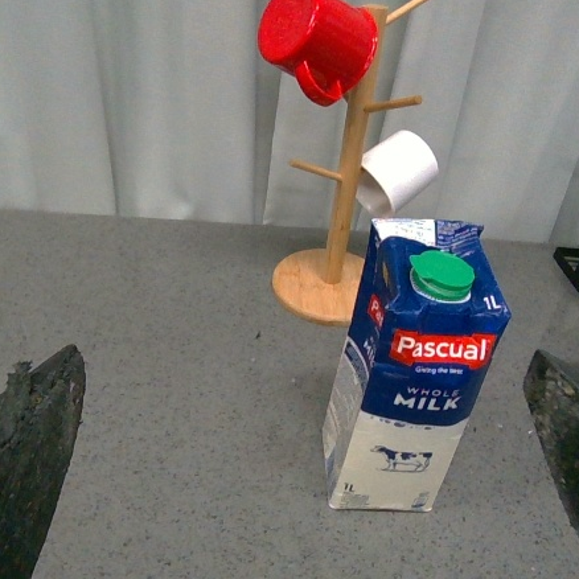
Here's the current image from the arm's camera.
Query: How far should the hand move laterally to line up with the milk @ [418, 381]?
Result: It's 0.080 m right.
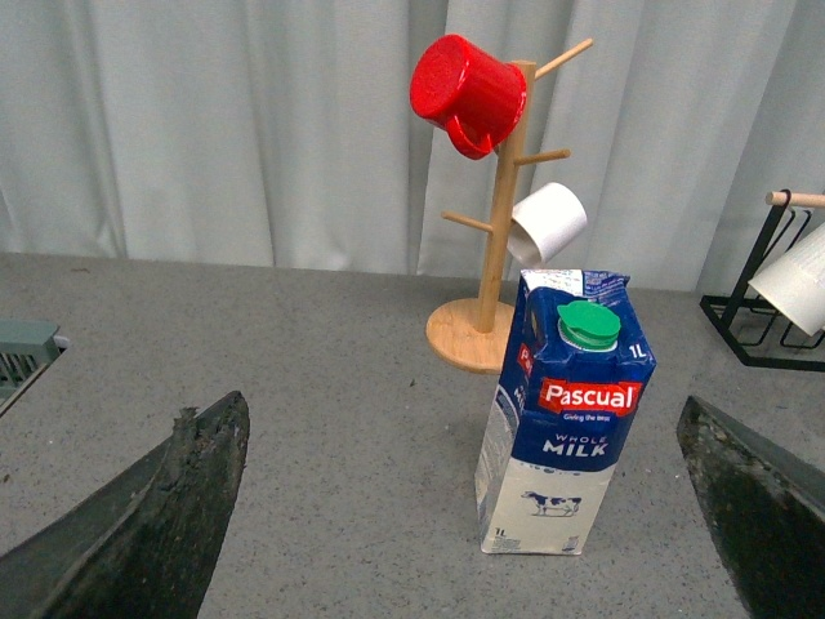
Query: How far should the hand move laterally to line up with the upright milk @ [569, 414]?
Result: It's 0.076 m right.
